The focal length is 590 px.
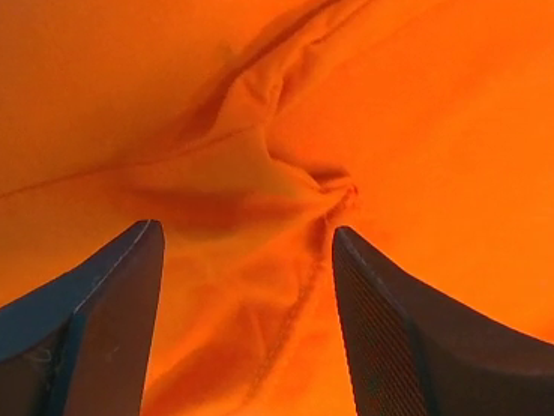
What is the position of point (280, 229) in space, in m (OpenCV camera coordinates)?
(0.001, 0.006, 0.187)

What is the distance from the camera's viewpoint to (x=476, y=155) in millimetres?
208

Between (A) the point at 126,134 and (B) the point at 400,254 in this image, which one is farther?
(B) the point at 400,254

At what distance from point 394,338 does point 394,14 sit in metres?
0.111

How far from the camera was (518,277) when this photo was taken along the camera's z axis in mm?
247

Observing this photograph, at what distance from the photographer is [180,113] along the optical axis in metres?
0.165

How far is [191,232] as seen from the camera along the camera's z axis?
0.590ft

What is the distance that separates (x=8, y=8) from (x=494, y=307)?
21.4 centimetres

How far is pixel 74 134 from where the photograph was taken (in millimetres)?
159

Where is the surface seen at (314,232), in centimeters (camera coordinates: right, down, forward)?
(1.2, 0.8, 20.1)

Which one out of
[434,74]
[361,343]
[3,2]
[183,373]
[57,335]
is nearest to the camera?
[57,335]

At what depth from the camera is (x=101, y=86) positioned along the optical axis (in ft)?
0.508

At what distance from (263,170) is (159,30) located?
5.0cm

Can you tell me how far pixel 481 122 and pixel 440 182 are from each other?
0.025m

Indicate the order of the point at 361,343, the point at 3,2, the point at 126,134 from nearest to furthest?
the point at 361,343 < the point at 3,2 < the point at 126,134

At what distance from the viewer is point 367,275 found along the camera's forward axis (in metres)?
0.107

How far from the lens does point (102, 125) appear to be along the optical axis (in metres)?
0.160

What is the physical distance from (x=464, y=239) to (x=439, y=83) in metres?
0.068

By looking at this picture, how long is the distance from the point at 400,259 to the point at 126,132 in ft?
0.374

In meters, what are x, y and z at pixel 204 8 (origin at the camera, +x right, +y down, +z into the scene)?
(-0.019, -0.053, 0.152)

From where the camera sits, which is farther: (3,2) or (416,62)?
(416,62)

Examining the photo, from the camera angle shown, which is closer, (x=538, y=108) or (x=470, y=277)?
(x=538, y=108)

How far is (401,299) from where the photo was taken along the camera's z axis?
0.316 feet
